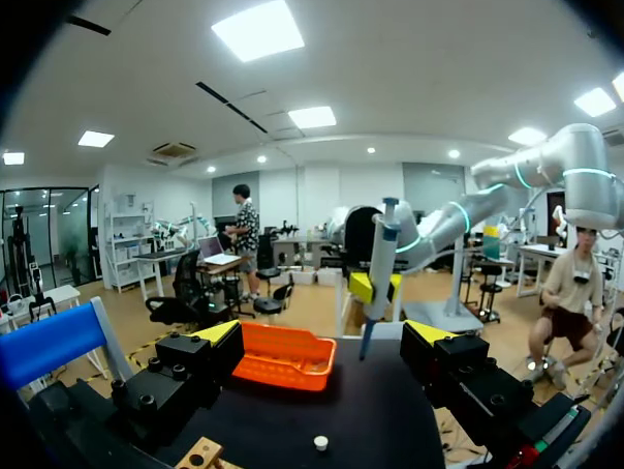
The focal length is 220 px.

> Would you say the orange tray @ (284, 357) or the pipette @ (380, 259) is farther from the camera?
the orange tray
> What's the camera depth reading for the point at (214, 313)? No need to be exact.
7 feet
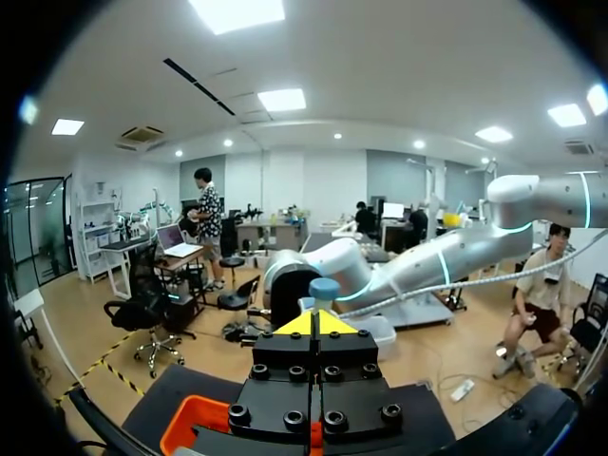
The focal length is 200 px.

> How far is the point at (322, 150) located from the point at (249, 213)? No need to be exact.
8 feet
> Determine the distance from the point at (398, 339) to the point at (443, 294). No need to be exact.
4 feet
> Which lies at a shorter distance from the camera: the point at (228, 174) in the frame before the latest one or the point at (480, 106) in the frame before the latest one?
the point at (480, 106) in the frame before the latest one
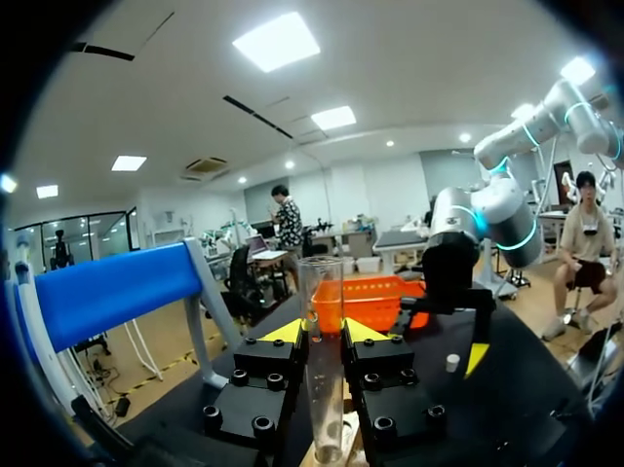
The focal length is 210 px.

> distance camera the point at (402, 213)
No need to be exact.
16 feet
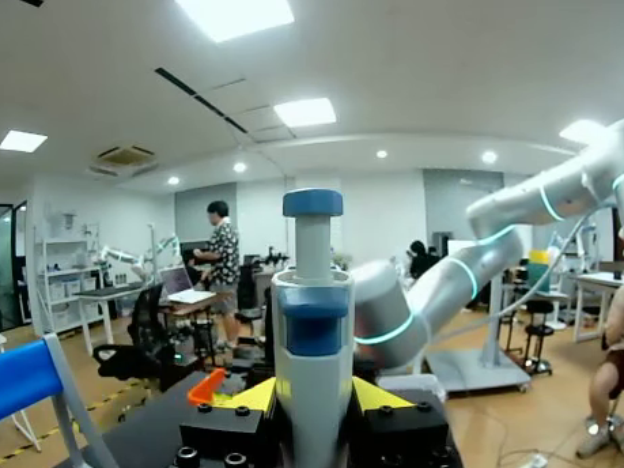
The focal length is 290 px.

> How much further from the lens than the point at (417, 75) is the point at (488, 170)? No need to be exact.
9 feet
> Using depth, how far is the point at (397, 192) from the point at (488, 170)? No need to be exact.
6 feet
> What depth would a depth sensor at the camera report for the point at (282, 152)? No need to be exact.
14 feet
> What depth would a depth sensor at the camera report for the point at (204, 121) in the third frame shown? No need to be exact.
7 feet
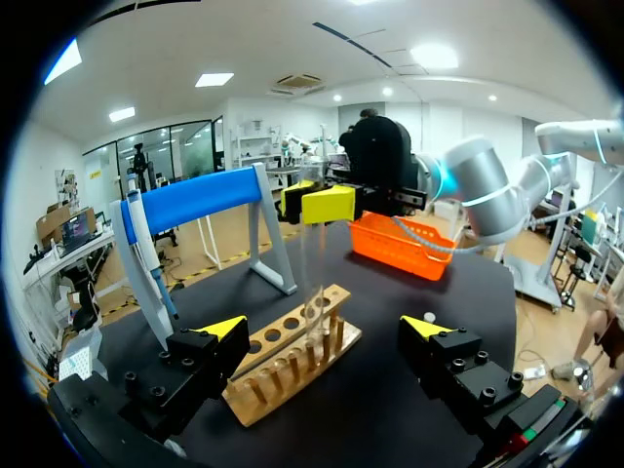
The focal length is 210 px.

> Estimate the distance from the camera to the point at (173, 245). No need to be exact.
8 feet
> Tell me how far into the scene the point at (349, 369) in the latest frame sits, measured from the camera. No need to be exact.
1 foot
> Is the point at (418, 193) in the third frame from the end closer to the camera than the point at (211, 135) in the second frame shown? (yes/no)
no
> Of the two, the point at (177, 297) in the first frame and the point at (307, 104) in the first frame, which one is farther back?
the point at (307, 104) in the first frame
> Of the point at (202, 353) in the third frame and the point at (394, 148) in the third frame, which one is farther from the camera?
the point at (394, 148) in the third frame
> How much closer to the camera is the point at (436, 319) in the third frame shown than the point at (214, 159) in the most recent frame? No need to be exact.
15 feet
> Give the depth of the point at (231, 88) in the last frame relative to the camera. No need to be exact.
10 feet
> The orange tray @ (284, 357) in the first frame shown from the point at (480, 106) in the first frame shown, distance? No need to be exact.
11 feet
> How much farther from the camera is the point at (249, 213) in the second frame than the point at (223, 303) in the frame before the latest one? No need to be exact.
4 feet
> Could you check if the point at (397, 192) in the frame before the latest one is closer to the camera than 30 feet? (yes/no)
yes
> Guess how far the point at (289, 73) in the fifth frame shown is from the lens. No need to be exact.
9 feet
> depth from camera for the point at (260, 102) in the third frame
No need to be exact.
7 feet
